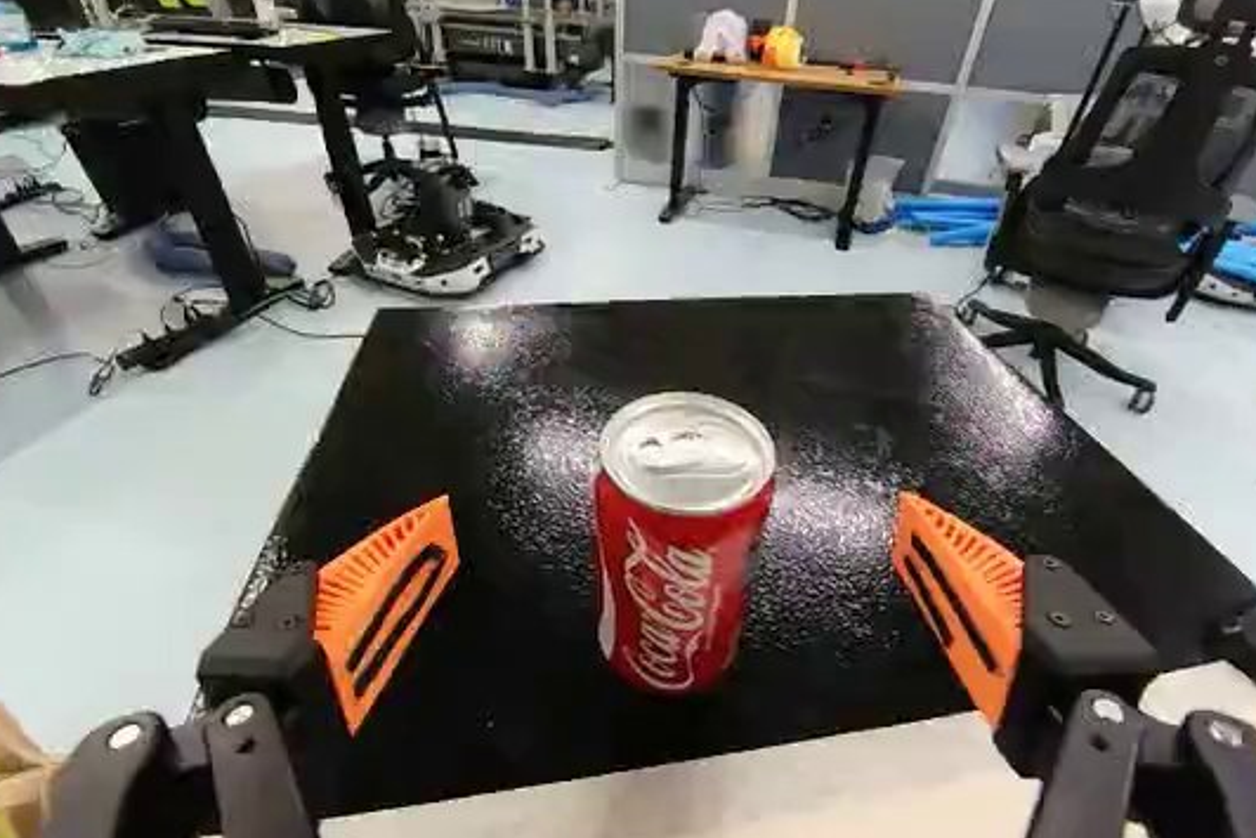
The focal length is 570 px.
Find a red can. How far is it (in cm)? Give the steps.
Location: (685, 459)
Opposite edges: (599, 532), (749, 551)
Size in pixels = √((749 − 599)² + (551 − 532)²) = 151 px
Real size ≈ 4.7 cm
Distance = focal length × real size / size in pixels = 570 × 4.7 / 151 = 17.7 cm
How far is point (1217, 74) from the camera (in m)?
1.20
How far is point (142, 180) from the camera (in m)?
2.52
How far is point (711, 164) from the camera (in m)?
3.12
